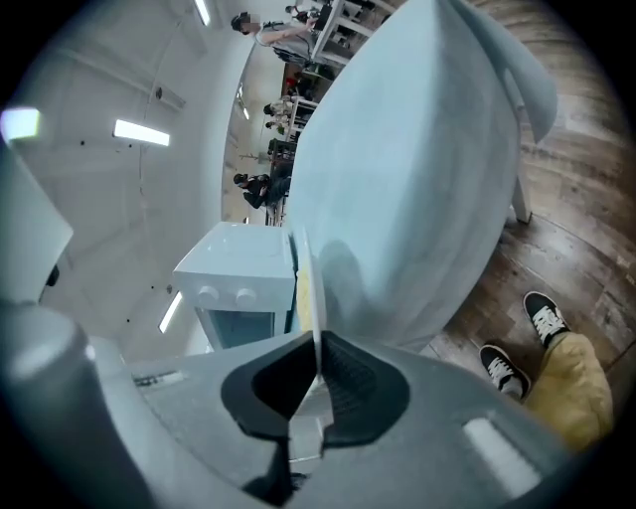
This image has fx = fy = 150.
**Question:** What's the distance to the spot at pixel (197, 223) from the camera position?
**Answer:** 3033mm.

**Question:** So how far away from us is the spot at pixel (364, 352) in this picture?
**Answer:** 72mm.

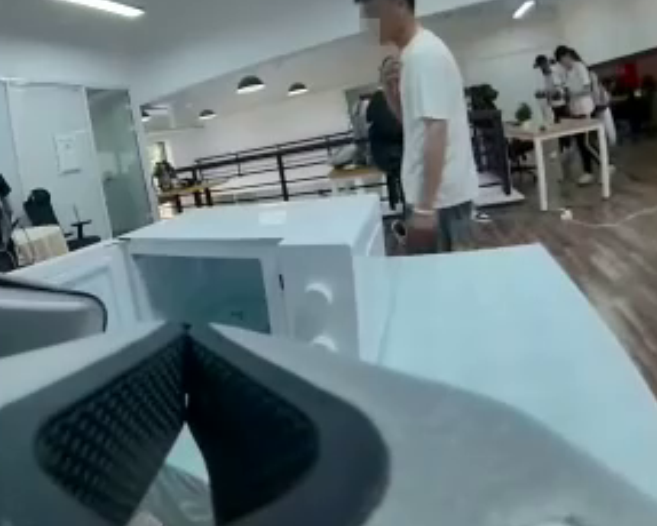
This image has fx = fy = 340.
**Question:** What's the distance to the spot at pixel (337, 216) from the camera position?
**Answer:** 552mm.

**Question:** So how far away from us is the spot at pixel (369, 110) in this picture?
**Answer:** 2742mm.

